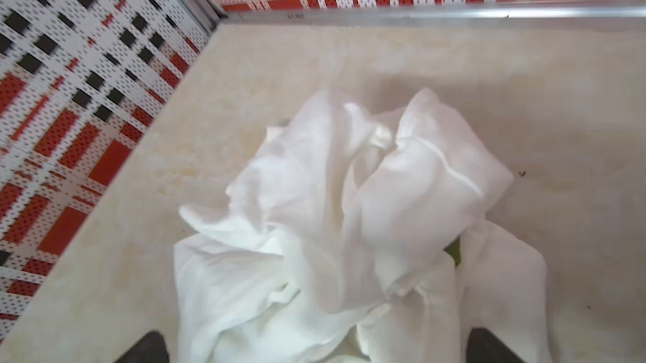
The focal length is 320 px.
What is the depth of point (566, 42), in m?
0.264
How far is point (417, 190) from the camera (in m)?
0.140
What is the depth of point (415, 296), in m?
0.161
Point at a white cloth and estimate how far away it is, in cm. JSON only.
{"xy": [325, 289], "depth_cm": 14.4}
